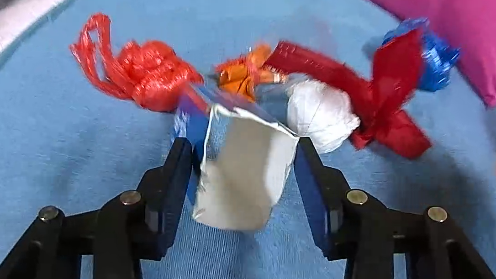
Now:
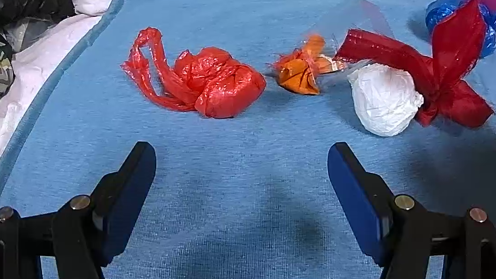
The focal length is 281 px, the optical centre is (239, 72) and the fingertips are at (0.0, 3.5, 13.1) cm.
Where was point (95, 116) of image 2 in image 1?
[39, 91]
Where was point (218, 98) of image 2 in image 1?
[154, 91]
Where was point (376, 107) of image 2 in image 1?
[307, 122]
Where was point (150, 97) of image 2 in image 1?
[92, 80]
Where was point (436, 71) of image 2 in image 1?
[375, 96]
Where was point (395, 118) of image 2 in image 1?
[326, 136]
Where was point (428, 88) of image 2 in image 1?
[366, 112]
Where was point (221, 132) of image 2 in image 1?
[153, 124]
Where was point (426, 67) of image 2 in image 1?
[366, 90]
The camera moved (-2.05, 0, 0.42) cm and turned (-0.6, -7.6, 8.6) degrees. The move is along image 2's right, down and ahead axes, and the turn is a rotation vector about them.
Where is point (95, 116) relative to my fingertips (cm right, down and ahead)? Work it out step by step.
Match in image 1: (39, 91)
Lens distortion: too large to triangulate
Depth ≈ 25.7 cm
Right of the camera ≈ -14.7 cm
Down from the camera ≈ 4.5 cm
Offset = (right, down, depth) − fingertips = (-14.7, 4.5, 25.7) − (0.0, 3.5, 13.1) = (-14.7, 1.0, 12.6) cm
Is that point where the fingertips would close? no
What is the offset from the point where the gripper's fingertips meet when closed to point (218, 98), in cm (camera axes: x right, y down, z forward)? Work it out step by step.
Match in image 1: (154, 91)
Lens distortion: too large to triangulate
Depth ≈ 22.7 cm
Right of the camera = (x − centre x) × depth ÷ focal length = (218 − 239) × 22.7 ÷ 281 = -1.7 cm
Down from the camera = (y − centre y) × depth ÷ focal length = (98 − 72) × 22.7 ÷ 281 = 2.1 cm
Offset = (right, down, depth) − fingertips = (-1.7, 2.1, 22.7) − (0.0, 3.5, 13.1) = (-1.7, -1.4, 9.6) cm
Is that point where the fingertips would close? no
